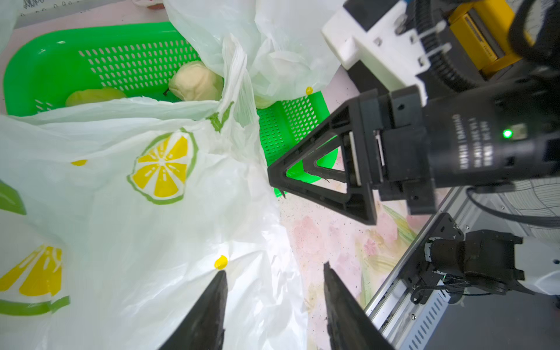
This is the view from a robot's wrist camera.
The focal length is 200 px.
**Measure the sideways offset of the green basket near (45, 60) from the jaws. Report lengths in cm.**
Left by 27.3 cm.

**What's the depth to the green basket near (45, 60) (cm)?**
23.2 cm.

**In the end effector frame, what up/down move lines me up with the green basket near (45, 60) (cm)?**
Up by 9.2 cm.

